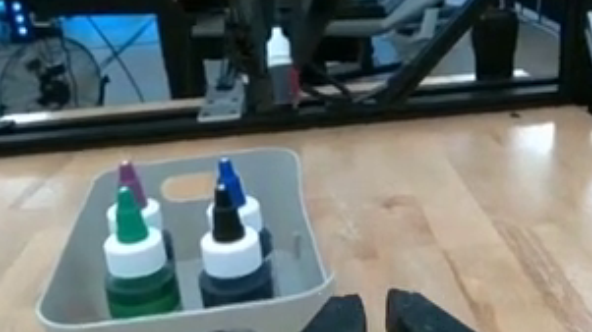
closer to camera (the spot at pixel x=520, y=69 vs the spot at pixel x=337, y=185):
the spot at pixel x=337, y=185
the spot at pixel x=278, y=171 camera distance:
45 cm
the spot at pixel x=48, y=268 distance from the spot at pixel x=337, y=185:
26 cm
